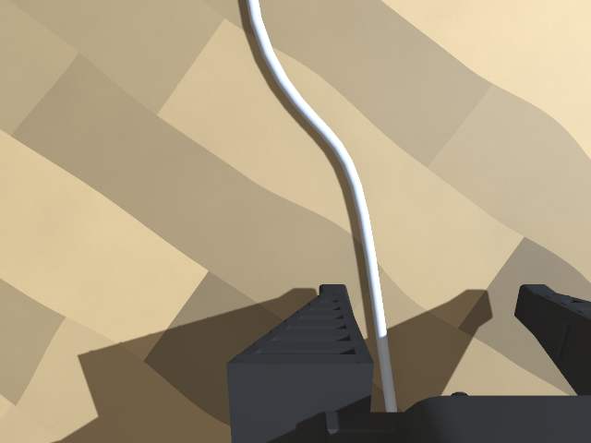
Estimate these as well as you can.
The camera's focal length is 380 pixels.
Input: Looking at this photo, what's the depth of the spot at (x=393, y=304)?
(a) 4.5 cm
(b) 8.5 cm
(c) 16.0 cm
(d) 30.0 cm
Output: (c) 16.0 cm
Input: Next, the distance between the spot at (x=148, y=13) and the spot at (x=115, y=41). Use cm.
Output: 1.6 cm.
Input: What's the depth to the spot at (x=83, y=95)?
(a) 7.6 cm
(b) 14.6 cm
(c) 2.1 cm
(d) 4.0 cm
Output: (b) 14.6 cm
Input: What distance is there between the spot at (x=393, y=304) and the spot at (x=481, y=49)?
(a) 11.0 cm
(b) 6.2 cm
(c) 3.5 cm
Output: (a) 11.0 cm
Input: Based on this photo, what's the distance between the spot at (x=83, y=95) and the spot at (x=170, y=197)?
(a) 5.0 cm
(b) 7.8 cm
Output: (a) 5.0 cm
Input: At what distance from the camera does the spot at (x=148, y=13) appear?
(a) 14.5 cm
(b) 6.7 cm
Output: (a) 14.5 cm
Input: distance from camera to the spot at (x=187, y=88)?
(a) 6.6 cm
(b) 14.8 cm
(c) 9.9 cm
(d) 22.1 cm
Output: (b) 14.8 cm
Input: What is the depth value of the spot at (x=481, y=49)?
(a) 61.8 cm
(b) 15.4 cm
(c) 30.9 cm
Output: (b) 15.4 cm
